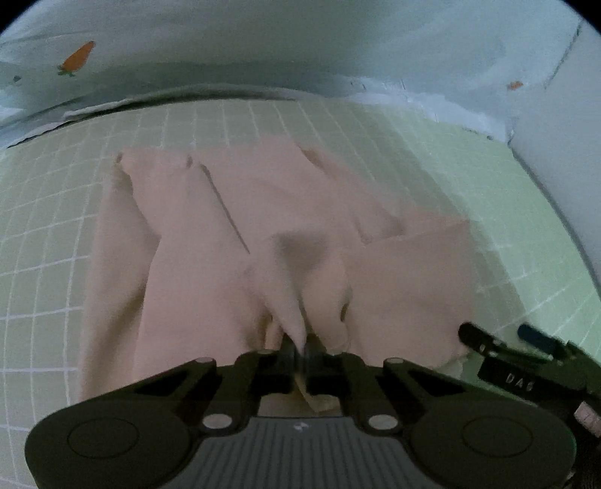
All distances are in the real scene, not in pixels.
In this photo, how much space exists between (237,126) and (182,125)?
68mm

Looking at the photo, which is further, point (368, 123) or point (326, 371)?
point (368, 123)

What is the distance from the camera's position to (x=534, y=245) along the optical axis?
328 mm

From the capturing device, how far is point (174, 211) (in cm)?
20.6

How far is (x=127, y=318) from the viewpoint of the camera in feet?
0.521

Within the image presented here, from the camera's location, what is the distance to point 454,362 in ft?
0.646

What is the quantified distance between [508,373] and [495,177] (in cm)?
42.4

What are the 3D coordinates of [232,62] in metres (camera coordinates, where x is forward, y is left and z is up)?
(0.296, 0.090, 0.284)

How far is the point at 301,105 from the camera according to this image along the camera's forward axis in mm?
358

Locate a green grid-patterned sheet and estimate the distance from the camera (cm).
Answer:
(488, 180), 38.4 cm

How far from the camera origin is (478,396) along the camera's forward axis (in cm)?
6.3

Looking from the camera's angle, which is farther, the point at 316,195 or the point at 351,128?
the point at 351,128

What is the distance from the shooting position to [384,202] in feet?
0.877

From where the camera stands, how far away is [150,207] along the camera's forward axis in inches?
8.30

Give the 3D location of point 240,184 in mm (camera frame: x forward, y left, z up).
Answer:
(248, 54, 81)

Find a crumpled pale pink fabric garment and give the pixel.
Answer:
(233, 240)

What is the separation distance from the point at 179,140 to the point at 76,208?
13.6 centimetres

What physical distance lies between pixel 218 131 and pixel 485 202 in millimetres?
378

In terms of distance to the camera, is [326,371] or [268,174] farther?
[268,174]
